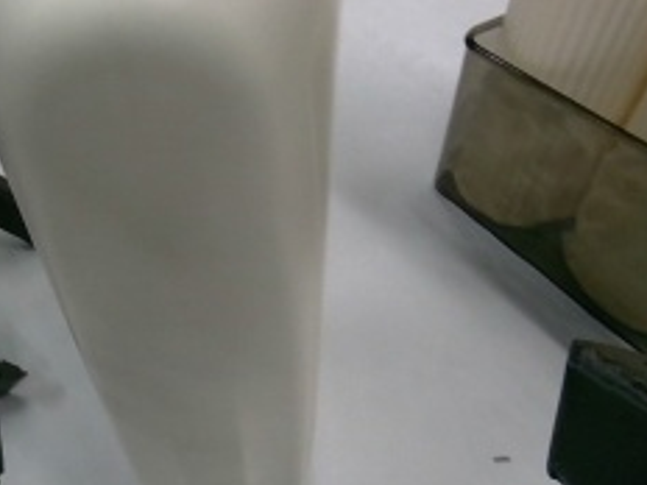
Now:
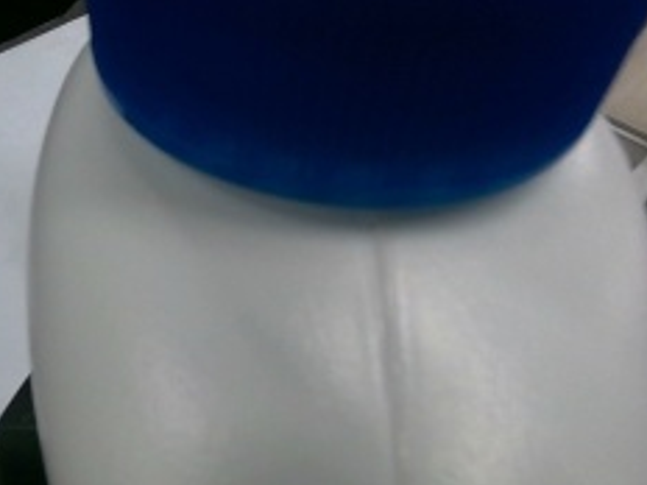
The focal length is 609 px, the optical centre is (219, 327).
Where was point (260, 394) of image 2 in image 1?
out of view
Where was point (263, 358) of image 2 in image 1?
out of view
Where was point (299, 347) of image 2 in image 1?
out of view
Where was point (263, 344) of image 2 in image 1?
out of view
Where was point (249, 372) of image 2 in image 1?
out of view
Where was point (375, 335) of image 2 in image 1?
out of view
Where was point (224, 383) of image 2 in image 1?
out of view
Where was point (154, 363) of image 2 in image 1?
out of view
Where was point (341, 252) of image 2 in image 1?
out of view
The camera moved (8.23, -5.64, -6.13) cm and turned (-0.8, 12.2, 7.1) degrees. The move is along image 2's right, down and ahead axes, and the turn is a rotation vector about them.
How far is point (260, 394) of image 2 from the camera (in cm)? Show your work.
Same point in image 1: out of view, so can't triangulate
Depth ≈ 6.1 cm
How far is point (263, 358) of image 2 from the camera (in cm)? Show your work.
Same point in image 1: out of view, so can't triangulate
Depth ≈ 6.2 cm
